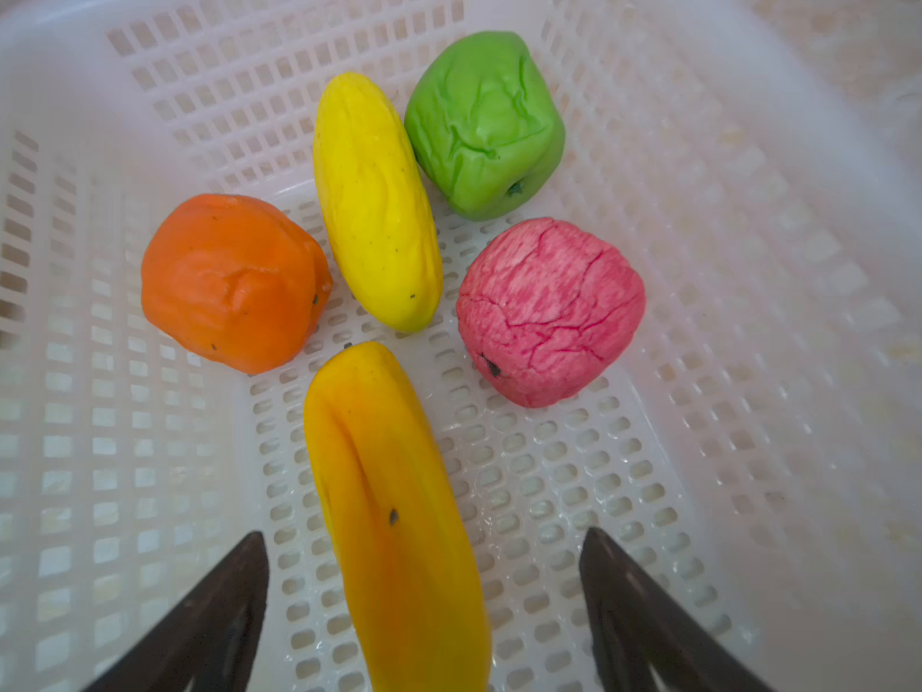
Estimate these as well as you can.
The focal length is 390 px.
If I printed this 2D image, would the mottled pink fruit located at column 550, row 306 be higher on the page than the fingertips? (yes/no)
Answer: Yes.
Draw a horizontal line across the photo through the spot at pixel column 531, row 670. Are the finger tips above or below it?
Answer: The finger tips appear above the spot at pixel column 531, row 670 in the photo.
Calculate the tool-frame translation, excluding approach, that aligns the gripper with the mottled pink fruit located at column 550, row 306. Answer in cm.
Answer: It's 4.6 centimetres to the right and 3.4 centimetres up.
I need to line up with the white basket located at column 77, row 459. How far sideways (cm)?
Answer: Probably 11.0 centimetres to the left.
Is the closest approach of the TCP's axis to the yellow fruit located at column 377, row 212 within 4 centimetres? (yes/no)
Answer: No.
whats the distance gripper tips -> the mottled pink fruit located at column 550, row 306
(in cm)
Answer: Something like 8.3 centimetres.
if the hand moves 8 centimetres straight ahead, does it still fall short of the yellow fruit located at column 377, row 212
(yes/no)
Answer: Yes.
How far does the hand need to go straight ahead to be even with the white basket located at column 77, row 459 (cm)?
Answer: 3.3 centimetres.
